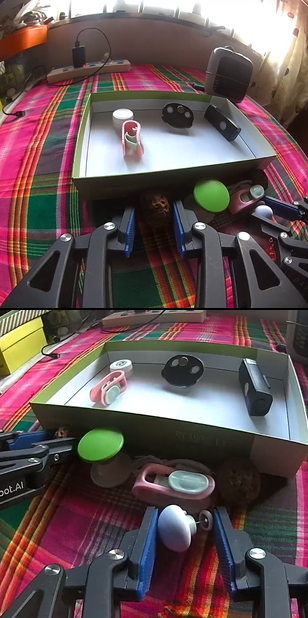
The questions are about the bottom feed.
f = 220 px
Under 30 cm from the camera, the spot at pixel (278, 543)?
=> Yes
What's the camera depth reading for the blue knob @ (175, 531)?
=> Roughly 10.4 cm from the viewpoint.
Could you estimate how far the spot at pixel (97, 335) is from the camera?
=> About 42.8 cm.
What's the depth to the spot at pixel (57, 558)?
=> Roughly 12.5 cm from the viewpoint.
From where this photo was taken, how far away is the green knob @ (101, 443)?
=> Somewhere near 14.0 cm.
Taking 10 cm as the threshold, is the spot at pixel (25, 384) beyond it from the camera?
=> Yes
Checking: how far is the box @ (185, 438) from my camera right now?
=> 14.0 cm.
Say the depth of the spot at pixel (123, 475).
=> I'd say 15.6 cm.
